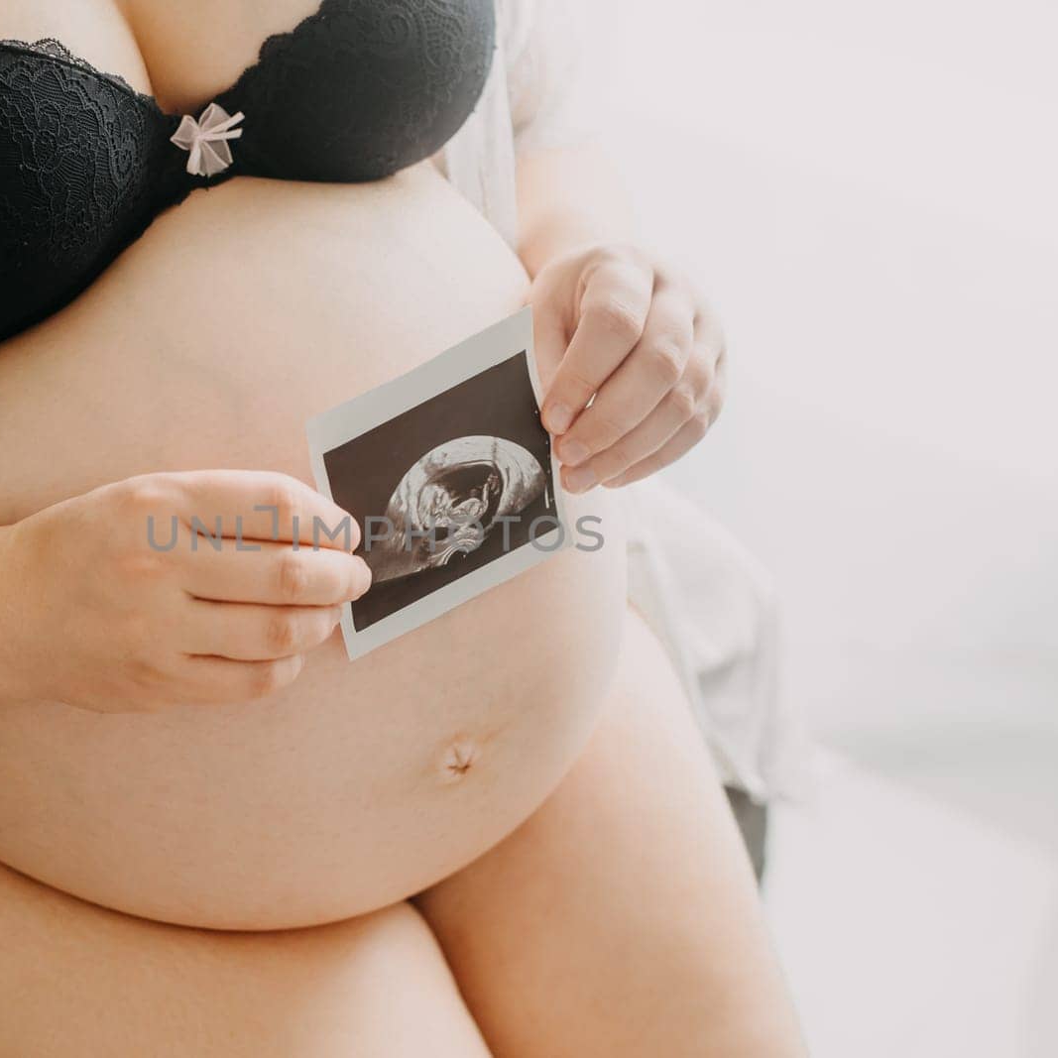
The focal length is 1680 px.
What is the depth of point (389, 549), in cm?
61.0
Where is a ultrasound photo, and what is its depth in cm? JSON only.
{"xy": [443, 481], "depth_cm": 61.9}
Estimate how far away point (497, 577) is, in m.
0.637
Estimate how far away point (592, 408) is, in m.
0.621
